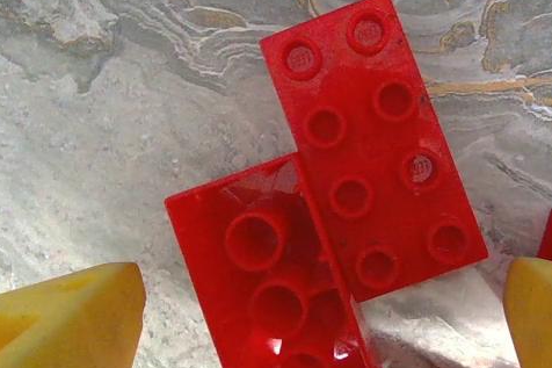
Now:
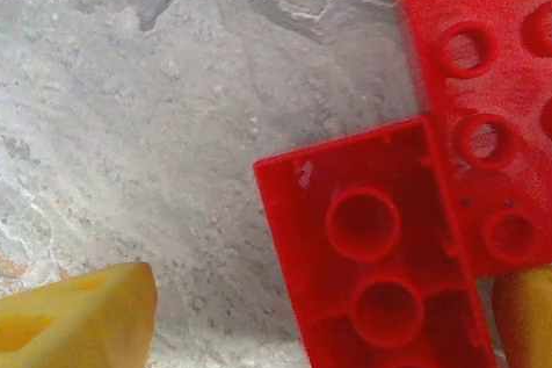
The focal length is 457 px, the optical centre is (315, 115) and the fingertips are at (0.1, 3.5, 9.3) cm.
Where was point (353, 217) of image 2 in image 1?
[247, 236]
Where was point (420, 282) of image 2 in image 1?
[303, 285]
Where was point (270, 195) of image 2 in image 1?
[179, 224]
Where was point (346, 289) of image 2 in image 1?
[247, 295]
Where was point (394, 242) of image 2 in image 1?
[280, 253]
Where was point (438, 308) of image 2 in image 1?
[323, 304]
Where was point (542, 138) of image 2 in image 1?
[391, 187]
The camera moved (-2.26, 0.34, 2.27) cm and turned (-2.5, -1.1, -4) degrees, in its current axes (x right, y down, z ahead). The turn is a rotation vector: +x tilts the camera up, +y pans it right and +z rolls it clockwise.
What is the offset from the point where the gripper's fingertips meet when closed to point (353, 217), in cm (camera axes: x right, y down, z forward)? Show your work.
In image 1: (247, 236)
Lens distortion: small
With the camera's turn undone = (247, 236) rotated by (2.5, 1.1, 4) degrees = (249, 210)
Shift in x = 249 - 353 = -104 px
Pixels from centre = 249 - 315 = -66 px
Depth = (focal length · move right - pixels from centre · move ahead) / shift = (457 · (-2.26) - (-66) · 2.27) / (-104) = (-1032.82 - (-149.82)) / (-104) = -883 / (-104) = 8.5 cm
Right of the camera = (x - centre x) · depth / focal length = (353 - 315) · 8.5 / 457 = 0.7 cm
Down from the camera = (y - centre y) · depth / focal length = (217 - 115) · 8.5 / 457 = 1.9 cm
Offset = (right, down, depth) - fingertips = (0.7, 1.9, 8.5) - (0.1, 3.5, 9.3) = (0.6, -1.6, -0.8) cm
Between the fingers? no
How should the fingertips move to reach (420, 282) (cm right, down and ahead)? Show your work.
In image 1: (303, 285)
Lens distortion: small
With the camera's turn undone = (303, 285) rotated by (2.5, 1.1, 4) degrees = (301, 262)
Shift in x = 301 - 420 = -119 px
Pixels from centre = 301 - 315 = -14 px
Depth = (focal length · move right - pixels from centre · move ahead) / shift = (457 · (-2.26) - (-14) · 2.27) / (-119) = (-1032.82 - (-31.78)) / (-119) = -1001.04 / (-119) = 8.4 cm
Right of the camera = (x - centre x) · depth / focal length = (420 - 315) · 8.4 / 457 = 1.9 cm
Down from the camera = (y - centre y) · depth / focal length = (282 - 115) · 8.4 / 457 = 3.1 cm
Offset = (right, down, depth) - fingertips = (1.9, 3.1, 8.4) - (0.1, 3.5, 9.3) = (1.8, -0.4, -0.9) cm
Between the fingers? yes
